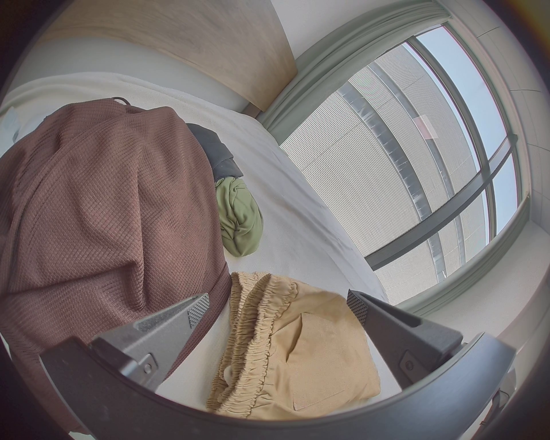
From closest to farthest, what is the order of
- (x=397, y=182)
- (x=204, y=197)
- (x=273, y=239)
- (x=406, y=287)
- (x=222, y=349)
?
(x=222, y=349)
(x=204, y=197)
(x=273, y=239)
(x=397, y=182)
(x=406, y=287)

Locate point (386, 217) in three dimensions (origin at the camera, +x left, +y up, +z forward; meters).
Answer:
(-0.978, 0.025, 1.121)

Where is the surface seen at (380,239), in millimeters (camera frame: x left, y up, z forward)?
(-995, -173, 1213)

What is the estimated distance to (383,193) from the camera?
1.046m

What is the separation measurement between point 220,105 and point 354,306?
92.7 cm

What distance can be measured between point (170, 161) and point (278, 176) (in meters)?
0.432

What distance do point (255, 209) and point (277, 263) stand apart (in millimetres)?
108

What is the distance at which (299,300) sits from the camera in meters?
0.133

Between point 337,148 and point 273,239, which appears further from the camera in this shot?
point 337,148

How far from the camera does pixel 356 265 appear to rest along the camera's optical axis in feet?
2.533

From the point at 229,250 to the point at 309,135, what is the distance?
113.0cm

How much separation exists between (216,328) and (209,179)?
18.1cm

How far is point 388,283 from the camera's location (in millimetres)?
1230

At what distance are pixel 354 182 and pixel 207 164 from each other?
1180mm

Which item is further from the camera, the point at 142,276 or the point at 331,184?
the point at 331,184

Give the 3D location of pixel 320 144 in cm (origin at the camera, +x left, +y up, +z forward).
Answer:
(-35.0, 58.6, 103.8)

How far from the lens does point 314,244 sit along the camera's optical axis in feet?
1.441

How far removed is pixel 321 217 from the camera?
2.259ft

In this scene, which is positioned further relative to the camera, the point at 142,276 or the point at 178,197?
the point at 178,197

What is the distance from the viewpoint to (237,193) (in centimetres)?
22.1

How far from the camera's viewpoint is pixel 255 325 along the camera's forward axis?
0.361 feet

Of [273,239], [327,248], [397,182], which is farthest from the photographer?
[397,182]

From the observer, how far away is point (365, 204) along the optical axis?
1132 millimetres
